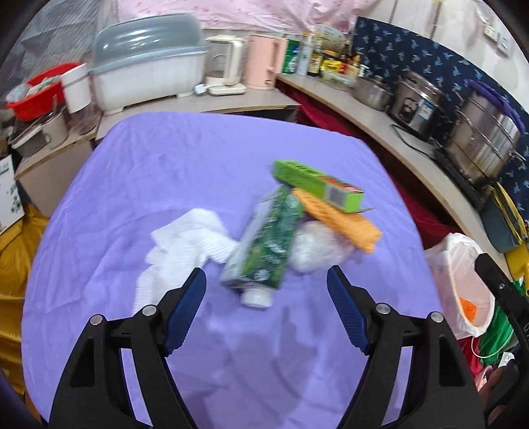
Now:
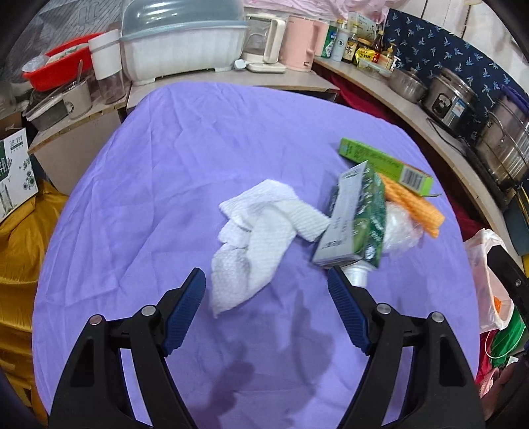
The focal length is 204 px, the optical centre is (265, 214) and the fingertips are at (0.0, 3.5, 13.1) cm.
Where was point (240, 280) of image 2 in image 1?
[155, 294]
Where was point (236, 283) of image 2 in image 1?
[151, 297]
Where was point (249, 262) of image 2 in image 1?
[162, 280]
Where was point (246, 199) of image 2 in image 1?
[172, 227]
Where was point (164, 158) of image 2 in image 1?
[116, 193]
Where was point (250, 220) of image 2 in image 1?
[167, 246]
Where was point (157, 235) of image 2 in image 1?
[108, 257]
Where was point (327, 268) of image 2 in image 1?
[233, 287]
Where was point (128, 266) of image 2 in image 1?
[88, 281]
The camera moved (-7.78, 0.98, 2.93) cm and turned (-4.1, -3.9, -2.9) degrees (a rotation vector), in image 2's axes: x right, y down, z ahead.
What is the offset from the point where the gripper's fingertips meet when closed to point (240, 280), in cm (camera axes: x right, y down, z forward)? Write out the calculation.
Match in image 1: (155, 294)
Lens distortion: too large to triangulate
Estimated depth ≈ 14.1 cm
Right of the camera ≈ -1.8 cm
Down from the camera ≈ 4.8 cm
Offset = (right, down, depth) - fingertips = (-1.8, 4.8, 14.1) - (0.0, 3.5, 13.1) = (-1.8, 1.3, 1.0) cm
Between the fingers? maybe
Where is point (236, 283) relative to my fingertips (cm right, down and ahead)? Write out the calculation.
Match in image 1: (151, 297)
Lens distortion: too large to triangulate
Estimated depth ≈ 14.0 cm
Right of the camera ≈ -2.1 cm
Down from the camera ≈ 5.1 cm
Offset = (right, down, depth) - fingertips = (-2.1, 5.1, 14.0) - (0.0, 3.5, 13.1) = (-2.1, 1.6, 0.9) cm
Between the fingers? maybe
